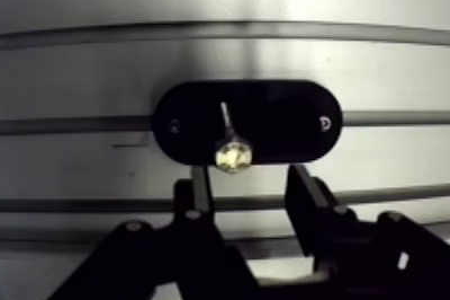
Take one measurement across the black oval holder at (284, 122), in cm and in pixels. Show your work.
Real size: about 10.4 cm
Opposite edges: (151, 127), (342, 122)
Size in the image = sqrt((342 - 151)^2 + (127 - 122)^2) = 191 px
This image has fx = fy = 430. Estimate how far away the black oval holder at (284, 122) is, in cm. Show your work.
Depth = focal length * real size / size in the image = 430 * 10.4 / 191 = 23.4 cm
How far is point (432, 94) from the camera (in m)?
0.23
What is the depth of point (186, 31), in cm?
22.8
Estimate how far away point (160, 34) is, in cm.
22.8
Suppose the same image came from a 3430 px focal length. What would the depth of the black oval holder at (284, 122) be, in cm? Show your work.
Depth = focal length * real size / size in the image = 3430 * 10.4 / 191 = 186.8 cm
